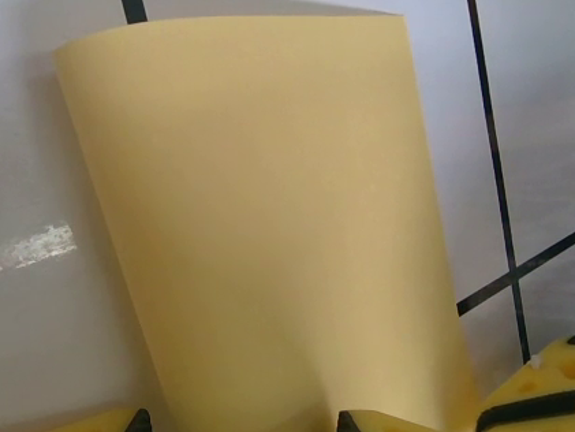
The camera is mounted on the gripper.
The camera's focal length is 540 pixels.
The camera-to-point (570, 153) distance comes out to 7 in.
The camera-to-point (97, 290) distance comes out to 3 in.
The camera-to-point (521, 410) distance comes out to 5 in.
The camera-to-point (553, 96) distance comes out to 7 in.
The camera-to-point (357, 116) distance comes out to 5 in.
